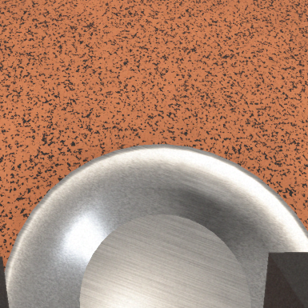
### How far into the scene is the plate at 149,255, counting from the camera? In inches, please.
7.2 inches

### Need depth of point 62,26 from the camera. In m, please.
0.243 meters

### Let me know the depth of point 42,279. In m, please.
0.161 meters

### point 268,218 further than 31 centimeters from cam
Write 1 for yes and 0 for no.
0

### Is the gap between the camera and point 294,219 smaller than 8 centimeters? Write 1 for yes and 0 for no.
0

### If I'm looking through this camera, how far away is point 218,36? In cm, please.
26.0 centimeters

